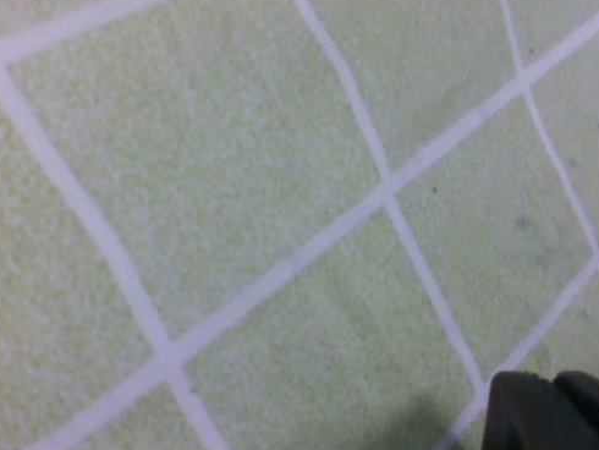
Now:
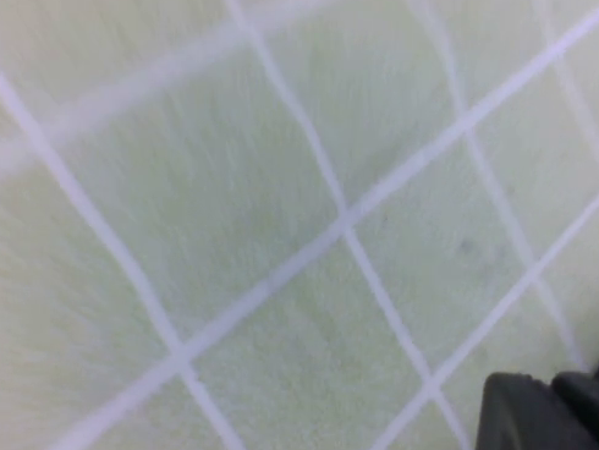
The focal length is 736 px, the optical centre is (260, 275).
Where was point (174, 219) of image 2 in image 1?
[165, 173]
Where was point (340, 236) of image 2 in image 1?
[381, 207]
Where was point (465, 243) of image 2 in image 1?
[523, 221]
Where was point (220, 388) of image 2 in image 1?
[223, 401]
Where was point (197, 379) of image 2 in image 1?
[192, 390]
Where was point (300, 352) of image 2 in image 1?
[325, 355]
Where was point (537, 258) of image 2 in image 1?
out of view
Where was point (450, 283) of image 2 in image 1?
[506, 269]
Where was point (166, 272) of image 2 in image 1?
[154, 244]
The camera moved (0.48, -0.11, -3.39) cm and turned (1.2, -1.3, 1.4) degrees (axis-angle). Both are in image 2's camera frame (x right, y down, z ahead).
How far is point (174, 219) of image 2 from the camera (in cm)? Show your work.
Match in image 1: (165, 173)
Lens distortion: small
Without the rotation = (165, 173) rotated by (-1.2, 1.3, -1.4) degrees = (180, 191)
Disparity in y = 191 − 219 = -28 px
Pixels from centre = 191 − 275 = -84 px
Depth = (focal length × move down − pixels from centre × move ahead) / disparity = (736 × (-0.11) − (-84) × (-3.39)) / (-28) = (-80.96 − 284.76) / (-28) = -365.72 / (-28) = 13.1 cm
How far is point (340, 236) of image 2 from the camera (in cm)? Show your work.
Match in image 1: (381, 207)
Lens distortion: small
Without the rotation = (381, 207) rotated by (-1.2, 1.3, -1.4) degrees = (396, 219)
Disparity in x = 396 − 340 = 56 px
Pixels from centre = 396 − 260 = 136 px
Depth = (focal length × move right − pixels from centre × move ahead) / disparity = (736 × 0.48 − 136 × (-3.39)) / 56 = (353.28 − (-461.04)) / 56 = 814.32 / 56 = 14.5 cm
